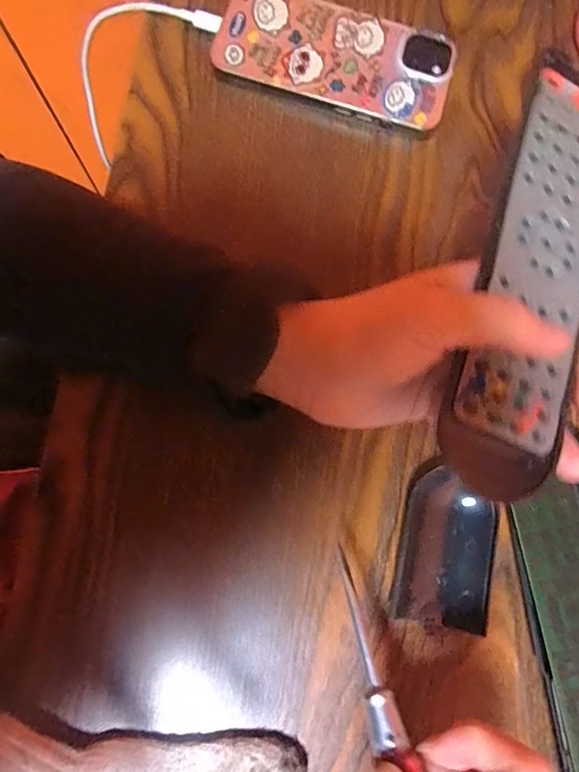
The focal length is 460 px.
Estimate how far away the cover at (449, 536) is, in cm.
23.1
